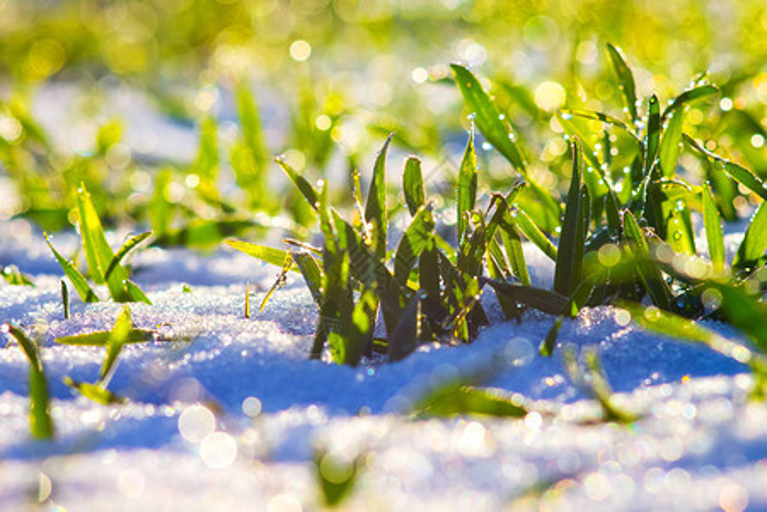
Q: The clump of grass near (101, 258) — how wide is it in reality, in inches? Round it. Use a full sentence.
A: The span of the clump of grass near (101, 258) from edge to edge is 2 inches.
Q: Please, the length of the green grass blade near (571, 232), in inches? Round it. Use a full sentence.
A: The physical length of the green grass blade near (571, 232) comes to roughly 2 inches.
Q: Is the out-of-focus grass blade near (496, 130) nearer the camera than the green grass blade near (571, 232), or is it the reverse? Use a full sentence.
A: Comparing how far the out-of-focus grass blade near (496, 130) and the green grass blade near (571, 232) are from the camera, the nearer is the green grass blade.
